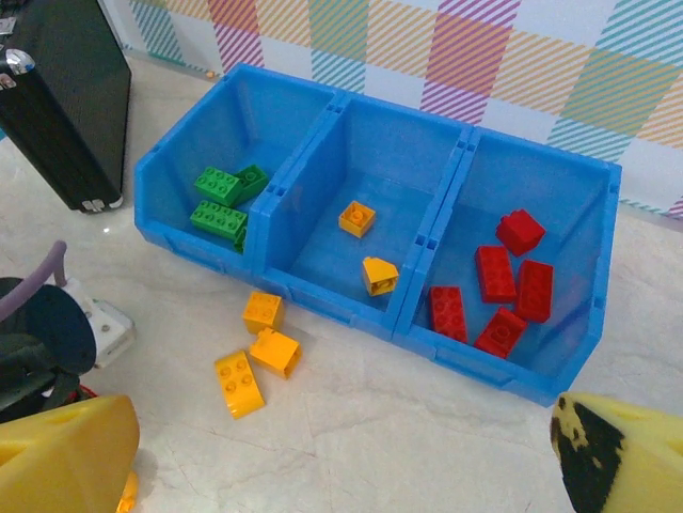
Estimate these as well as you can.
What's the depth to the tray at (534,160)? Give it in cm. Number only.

44.3

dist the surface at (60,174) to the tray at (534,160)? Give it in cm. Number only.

52.3

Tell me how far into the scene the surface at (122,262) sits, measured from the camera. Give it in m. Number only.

0.501

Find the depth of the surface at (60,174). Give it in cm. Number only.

46.9

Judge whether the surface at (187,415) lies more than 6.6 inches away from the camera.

Yes

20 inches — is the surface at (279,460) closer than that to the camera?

Yes

